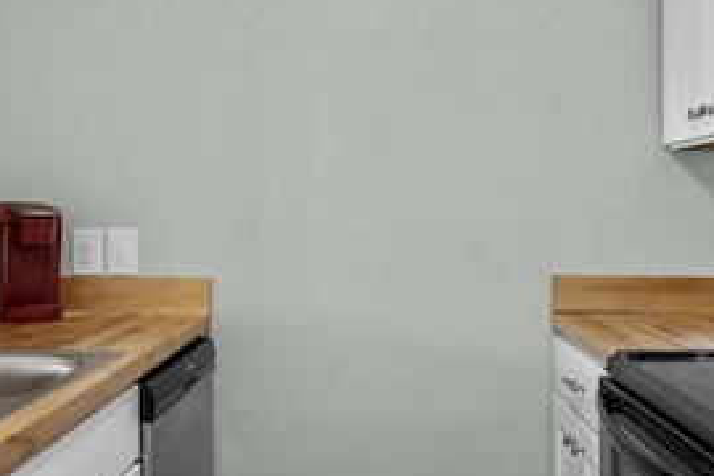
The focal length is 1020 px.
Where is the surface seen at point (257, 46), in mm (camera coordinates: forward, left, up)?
(2854, 279, 541)

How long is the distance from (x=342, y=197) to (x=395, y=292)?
1.00 feet

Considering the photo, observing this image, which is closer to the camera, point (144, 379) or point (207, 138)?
point (144, 379)

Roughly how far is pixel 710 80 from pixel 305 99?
3.53 ft

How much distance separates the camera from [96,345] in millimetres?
2184

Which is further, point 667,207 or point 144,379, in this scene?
point 667,207

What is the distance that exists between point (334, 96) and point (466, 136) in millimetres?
386

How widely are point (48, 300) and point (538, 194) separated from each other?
1.35 meters

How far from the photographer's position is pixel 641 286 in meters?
2.84

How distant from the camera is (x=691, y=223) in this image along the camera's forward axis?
285 centimetres

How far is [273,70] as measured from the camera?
9.37 feet

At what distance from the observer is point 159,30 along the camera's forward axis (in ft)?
9.42

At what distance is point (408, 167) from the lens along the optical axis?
112 inches

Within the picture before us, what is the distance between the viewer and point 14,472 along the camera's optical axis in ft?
4.65

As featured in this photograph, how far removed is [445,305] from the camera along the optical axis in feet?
9.37

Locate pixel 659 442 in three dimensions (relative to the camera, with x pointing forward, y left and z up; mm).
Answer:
(1575, -464, -313)

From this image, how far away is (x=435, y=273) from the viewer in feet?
9.38

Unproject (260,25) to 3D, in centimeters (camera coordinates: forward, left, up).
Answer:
(285, 27, 60)

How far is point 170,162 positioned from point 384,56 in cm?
67

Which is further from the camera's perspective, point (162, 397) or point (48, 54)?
point (48, 54)

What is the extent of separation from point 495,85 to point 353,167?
46cm
